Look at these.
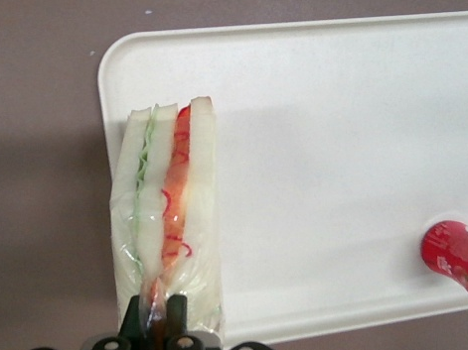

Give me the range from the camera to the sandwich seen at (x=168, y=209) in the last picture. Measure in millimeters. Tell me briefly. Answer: 153mm or so.
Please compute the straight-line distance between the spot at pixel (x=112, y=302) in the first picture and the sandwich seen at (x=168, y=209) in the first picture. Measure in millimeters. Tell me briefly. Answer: That's roughly 209mm.
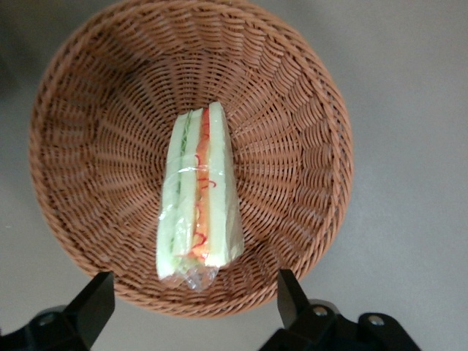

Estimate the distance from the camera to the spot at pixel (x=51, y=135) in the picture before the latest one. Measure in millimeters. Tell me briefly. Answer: About 288mm from the camera.
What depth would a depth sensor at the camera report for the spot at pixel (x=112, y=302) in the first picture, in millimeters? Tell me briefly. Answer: The depth is 323mm.
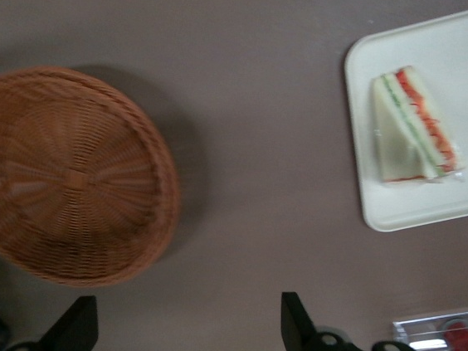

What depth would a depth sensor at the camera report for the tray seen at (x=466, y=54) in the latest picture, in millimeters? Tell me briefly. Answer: About 396mm from the camera.
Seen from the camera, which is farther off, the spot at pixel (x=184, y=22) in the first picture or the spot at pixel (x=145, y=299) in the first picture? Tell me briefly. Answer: It's the spot at pixel (x=184, y=22) in the first picture.
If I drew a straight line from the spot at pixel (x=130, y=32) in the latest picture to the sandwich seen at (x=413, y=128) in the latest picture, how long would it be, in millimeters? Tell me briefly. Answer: Somewhere around 370mm.
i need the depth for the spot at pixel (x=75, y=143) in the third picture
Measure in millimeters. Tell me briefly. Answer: Around 431mm.
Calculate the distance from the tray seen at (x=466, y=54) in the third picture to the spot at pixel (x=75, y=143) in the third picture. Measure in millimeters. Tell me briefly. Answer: Approximately 511mm.
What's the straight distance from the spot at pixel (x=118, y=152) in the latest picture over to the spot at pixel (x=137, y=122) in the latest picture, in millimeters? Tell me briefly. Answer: Around 80mm, point to point.
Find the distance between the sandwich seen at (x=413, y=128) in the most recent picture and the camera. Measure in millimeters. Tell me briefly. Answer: Somewhere near 395mm.
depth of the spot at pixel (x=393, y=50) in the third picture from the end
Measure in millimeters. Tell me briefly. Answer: 327mm from the camera.
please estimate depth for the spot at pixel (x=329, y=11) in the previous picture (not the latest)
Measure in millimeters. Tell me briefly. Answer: Close to 266mm.
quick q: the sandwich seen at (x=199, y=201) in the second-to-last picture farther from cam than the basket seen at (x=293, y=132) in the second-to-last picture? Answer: No.
